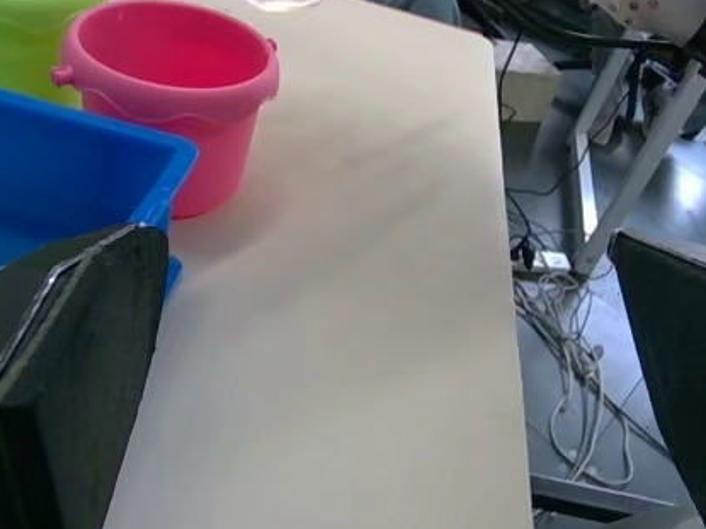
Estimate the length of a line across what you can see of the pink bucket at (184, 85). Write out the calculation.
True size ≈ 10.3 cm
Edges: (111, 4), (245, 153)
Size in pixels = √((245 − 111)² + (153 − 4)²) = 200 px
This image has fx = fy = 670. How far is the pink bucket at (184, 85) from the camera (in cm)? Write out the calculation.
Distance = focal length × true size ÷ size in pixels = 670 × 10.3 ÷ 200 = 34.5 cm
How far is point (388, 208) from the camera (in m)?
0.408
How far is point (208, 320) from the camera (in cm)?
30.2
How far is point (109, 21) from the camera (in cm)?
34.2
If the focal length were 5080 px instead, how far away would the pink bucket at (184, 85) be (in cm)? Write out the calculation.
Distance = focal length × true size ÷ size in pixels = 5080 × 10.3 ÷ 200 = 261.6 cm
